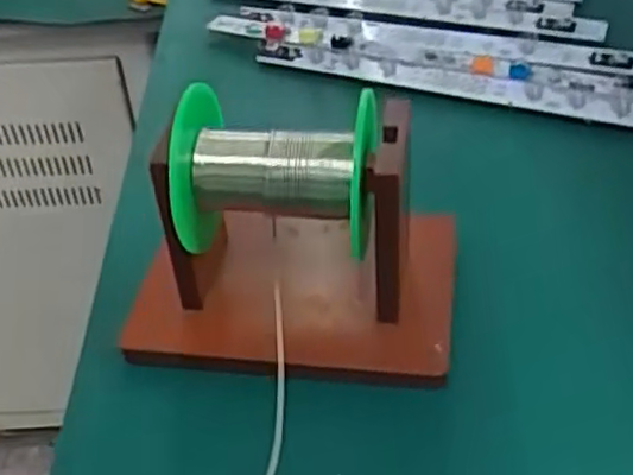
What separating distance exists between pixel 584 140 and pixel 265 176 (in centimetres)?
22.2

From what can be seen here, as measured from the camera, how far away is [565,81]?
469 mm

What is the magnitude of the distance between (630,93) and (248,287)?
0.254 metres

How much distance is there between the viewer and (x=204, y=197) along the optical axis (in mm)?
324

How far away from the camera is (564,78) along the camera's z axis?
47.0 centimetres

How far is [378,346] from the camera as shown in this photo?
0.337m

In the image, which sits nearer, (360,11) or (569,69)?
(569,69)

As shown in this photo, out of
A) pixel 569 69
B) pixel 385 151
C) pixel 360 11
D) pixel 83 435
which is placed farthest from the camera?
pixel 360 11

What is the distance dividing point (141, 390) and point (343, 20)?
0.310 metres

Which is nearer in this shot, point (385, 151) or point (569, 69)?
point (385, 151)

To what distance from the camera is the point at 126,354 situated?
34.0cm

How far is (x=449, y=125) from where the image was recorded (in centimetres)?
47.4

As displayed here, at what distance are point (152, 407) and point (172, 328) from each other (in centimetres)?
3.5

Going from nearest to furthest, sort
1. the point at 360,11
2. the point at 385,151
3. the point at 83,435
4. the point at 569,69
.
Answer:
the point at 385,151 → the point at 83,435 → the point at 569,69 → the point at 360,11

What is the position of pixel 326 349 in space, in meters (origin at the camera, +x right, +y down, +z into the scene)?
(0.004, 0.049, 0.344)

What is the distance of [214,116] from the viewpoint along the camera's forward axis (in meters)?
0.323

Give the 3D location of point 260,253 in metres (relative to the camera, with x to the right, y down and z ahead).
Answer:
(-0.026, 0.007, 0.370)

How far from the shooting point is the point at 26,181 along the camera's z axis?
0.827 m

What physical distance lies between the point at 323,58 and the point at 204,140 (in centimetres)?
21.1

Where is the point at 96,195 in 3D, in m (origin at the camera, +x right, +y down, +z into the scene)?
(-0.231, -0.044, 0.842)

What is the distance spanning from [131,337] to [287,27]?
0.278 m

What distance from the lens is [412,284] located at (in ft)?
1.104

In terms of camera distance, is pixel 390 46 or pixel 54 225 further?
pixel 54 225
